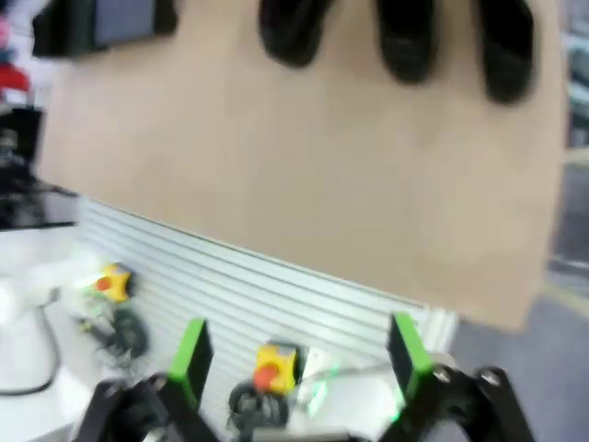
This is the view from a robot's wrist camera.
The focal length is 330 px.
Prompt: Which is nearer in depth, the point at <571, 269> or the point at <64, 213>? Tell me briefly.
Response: The point at <571, 269>, by the look of it.

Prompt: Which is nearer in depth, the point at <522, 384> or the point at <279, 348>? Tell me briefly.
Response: The point at <279, 348>, by the look of it.

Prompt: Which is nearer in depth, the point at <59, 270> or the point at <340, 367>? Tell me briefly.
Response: The point at <340, 367>, by the look of it.

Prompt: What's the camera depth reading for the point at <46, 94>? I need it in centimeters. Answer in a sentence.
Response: Its depth is about 232.8 cm.

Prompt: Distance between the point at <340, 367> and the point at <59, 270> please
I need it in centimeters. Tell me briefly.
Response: Around 75.8 cm, point to point.

